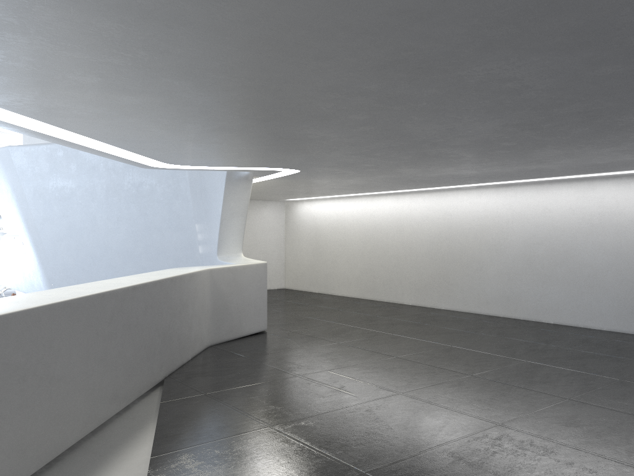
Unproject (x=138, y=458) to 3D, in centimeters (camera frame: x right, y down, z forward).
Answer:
(-199, 246, 613)

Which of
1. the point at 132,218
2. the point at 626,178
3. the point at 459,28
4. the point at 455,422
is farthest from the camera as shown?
the point at 132,218

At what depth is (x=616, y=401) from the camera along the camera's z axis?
7926mm

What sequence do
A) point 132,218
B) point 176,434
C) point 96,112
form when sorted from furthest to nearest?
point 132,218
point 176,434
point 96,112

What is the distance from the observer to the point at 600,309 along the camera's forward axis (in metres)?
13.9

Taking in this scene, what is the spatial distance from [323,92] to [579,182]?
36.0 feet

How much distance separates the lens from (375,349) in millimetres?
11530

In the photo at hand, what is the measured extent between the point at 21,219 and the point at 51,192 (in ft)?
7.10

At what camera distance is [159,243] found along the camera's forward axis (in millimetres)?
17977

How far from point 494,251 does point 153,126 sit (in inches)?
470

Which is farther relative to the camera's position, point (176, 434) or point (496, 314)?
point (496, 314)

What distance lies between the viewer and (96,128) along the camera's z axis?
7081mm

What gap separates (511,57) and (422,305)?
14267 millimetres

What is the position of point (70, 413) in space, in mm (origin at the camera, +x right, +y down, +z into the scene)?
(-2803, 1987, 6237)

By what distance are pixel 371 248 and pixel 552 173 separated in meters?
8.28

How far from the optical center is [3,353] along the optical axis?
5.08 meters

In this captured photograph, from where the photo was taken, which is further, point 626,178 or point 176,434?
point 626,178

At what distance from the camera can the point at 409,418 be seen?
7217 mm

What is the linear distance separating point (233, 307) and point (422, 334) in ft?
14.9

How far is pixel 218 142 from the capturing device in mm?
8384

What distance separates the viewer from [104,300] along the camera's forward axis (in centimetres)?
705

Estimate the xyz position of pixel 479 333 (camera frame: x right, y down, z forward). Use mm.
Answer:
(3952, 2326, 13351)

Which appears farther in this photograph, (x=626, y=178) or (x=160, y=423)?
(x=626, y=178)
